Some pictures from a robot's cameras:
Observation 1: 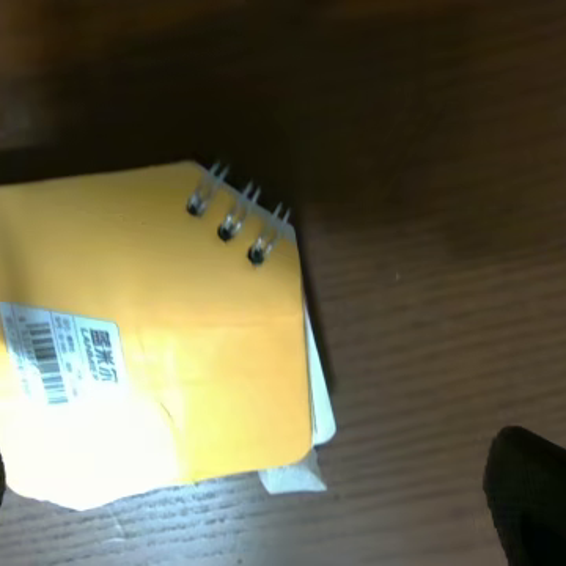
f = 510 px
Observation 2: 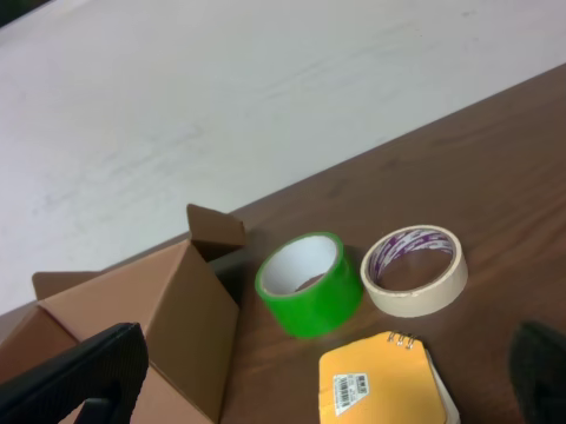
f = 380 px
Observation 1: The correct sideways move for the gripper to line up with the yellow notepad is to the left.
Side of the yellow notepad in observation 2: right.
